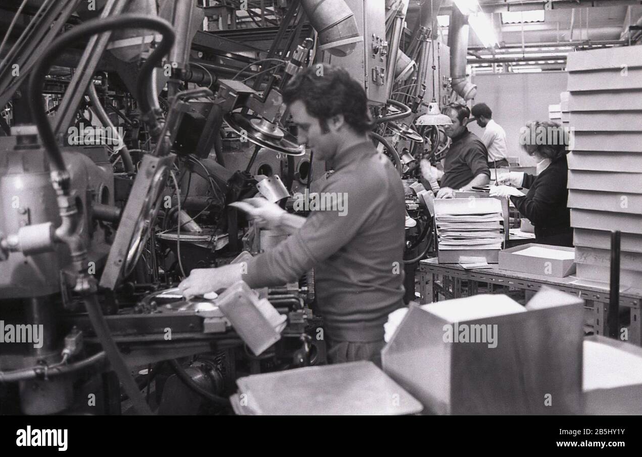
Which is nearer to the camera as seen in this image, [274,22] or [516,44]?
[274,22]

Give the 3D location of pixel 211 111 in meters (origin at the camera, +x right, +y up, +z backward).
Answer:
(-0.41, 0.44, -2.26)

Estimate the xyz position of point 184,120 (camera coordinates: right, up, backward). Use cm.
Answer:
(-50, 40, -222)

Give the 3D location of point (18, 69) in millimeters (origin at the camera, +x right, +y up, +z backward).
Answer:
(-921, 485, -1836)

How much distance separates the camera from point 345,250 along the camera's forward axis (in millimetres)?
1684

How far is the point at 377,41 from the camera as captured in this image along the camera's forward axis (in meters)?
3.72

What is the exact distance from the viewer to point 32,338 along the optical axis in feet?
4.85

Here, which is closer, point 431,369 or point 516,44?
point 431,369

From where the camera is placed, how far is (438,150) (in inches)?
252

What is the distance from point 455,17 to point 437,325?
602 centimetres

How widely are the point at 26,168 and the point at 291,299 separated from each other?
76cm

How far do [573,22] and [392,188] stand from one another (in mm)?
8291

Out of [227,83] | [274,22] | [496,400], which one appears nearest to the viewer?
[496,400]

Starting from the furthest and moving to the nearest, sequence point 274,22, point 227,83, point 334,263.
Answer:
point 274,22 > point 227,83 > point 334,263

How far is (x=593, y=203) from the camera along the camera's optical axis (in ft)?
8.55

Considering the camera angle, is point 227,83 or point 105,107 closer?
point 227,83

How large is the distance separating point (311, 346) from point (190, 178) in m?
1.01

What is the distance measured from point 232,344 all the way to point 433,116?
3638mm

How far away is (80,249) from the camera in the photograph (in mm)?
1333

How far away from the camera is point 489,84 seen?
10354 millimetres

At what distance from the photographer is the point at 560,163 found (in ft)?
10.5

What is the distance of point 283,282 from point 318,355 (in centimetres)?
134

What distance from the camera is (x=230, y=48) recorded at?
359cm
